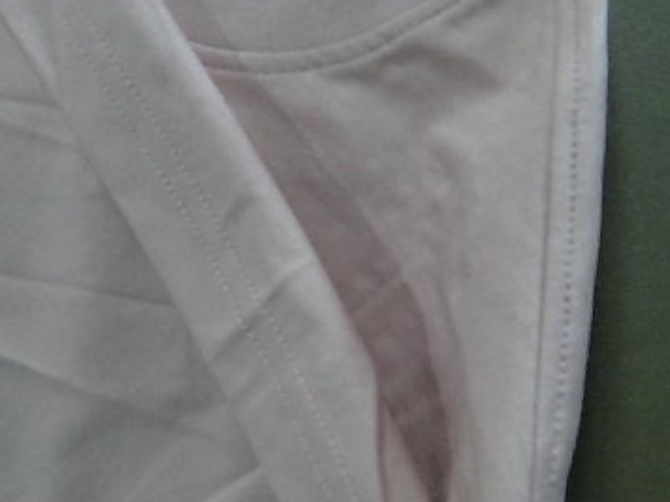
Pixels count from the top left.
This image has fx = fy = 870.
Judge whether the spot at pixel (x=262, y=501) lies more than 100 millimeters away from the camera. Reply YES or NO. YES.
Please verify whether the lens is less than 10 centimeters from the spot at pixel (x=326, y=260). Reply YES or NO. NO.
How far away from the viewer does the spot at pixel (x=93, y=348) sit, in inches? 8.5 inches.
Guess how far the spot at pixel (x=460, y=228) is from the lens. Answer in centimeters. 19.5 centimeters.
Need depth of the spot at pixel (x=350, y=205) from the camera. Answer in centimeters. 20.4 centimeters.
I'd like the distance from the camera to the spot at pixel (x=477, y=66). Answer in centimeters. 20.0 centimeters.
